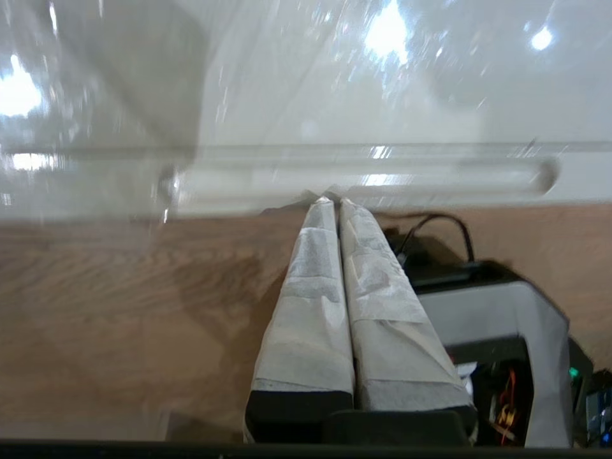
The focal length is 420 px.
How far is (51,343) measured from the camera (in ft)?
2.75

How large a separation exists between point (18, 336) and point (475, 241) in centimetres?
95.1

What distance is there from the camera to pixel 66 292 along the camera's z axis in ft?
2.63

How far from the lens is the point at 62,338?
83.4cm

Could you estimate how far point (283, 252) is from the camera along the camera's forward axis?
80.6cm

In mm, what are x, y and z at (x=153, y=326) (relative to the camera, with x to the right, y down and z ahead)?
(-311, 197, 839)

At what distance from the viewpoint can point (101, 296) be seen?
810 millimetres

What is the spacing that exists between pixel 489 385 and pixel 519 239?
0.31 m

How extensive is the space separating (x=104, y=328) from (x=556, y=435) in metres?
0.86

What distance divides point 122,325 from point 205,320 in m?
0.17

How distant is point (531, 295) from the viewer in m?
0.61

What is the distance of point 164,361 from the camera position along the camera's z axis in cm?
86.4

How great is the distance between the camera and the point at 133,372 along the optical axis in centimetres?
86.6

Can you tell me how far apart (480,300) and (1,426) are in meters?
0.98

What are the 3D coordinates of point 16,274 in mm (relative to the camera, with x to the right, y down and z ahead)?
(-553, 86, 778)

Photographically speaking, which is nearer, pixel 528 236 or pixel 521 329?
pixel 521 329

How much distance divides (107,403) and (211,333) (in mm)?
283

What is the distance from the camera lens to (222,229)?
2.535 feet

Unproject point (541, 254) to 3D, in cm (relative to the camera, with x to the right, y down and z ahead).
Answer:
(49.6, 5.3, 87.4)
